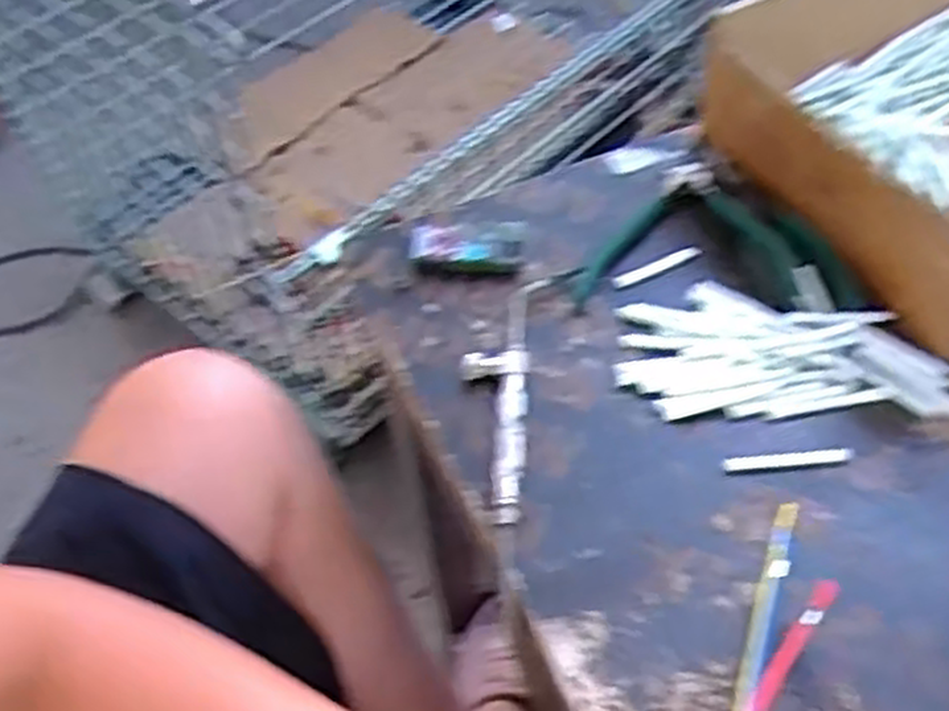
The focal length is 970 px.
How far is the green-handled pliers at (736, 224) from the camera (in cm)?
58.6
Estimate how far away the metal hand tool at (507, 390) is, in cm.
52.1
